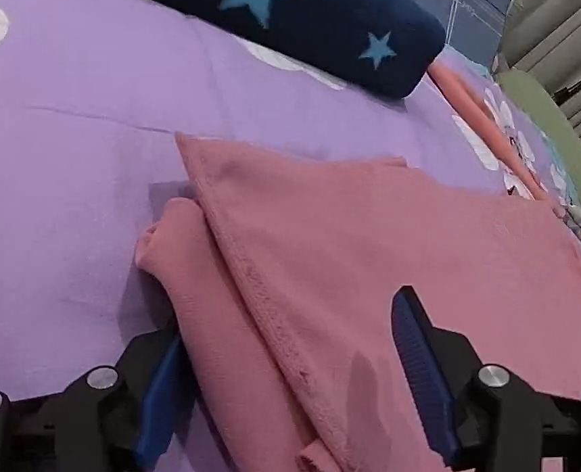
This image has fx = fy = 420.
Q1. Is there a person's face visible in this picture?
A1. No, there is no face in view.

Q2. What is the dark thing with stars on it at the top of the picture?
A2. It looks like a dark navy pillow or cushion with light blue stars.

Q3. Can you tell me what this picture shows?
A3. A gripper with two dark fingers is at a folded piece of pink fabric lying on a purple sheet, with a dark star-patterned cushion behind it.

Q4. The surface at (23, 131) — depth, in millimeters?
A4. 109 mm

